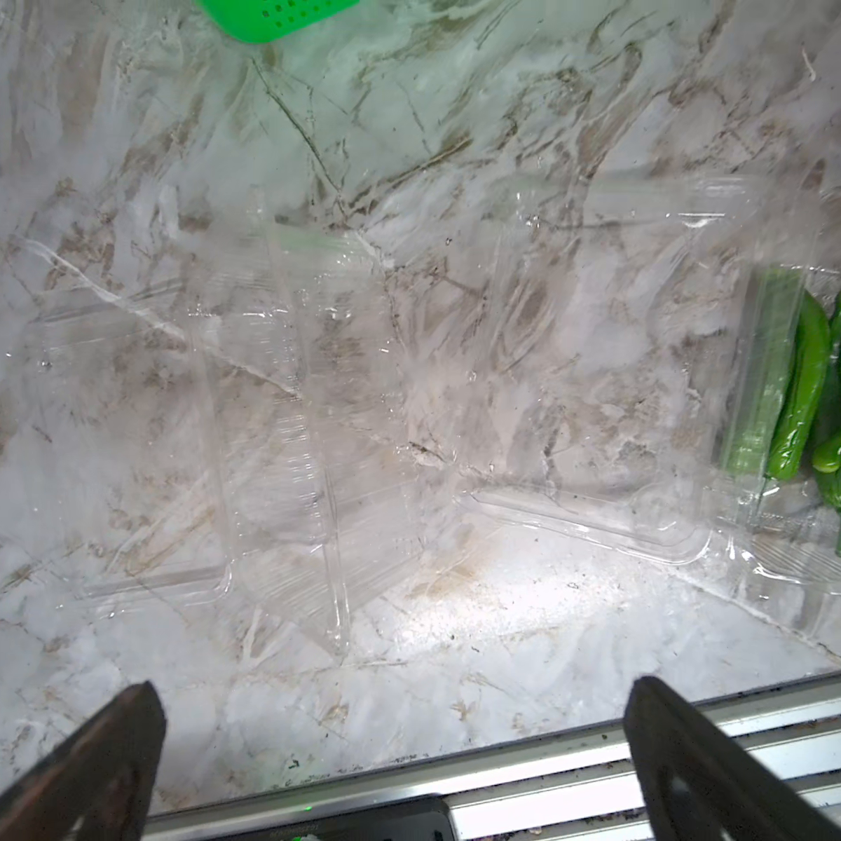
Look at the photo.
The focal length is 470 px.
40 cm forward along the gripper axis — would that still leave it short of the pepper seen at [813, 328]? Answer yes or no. no
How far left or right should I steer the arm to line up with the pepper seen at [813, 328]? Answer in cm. right by 21.9 cm
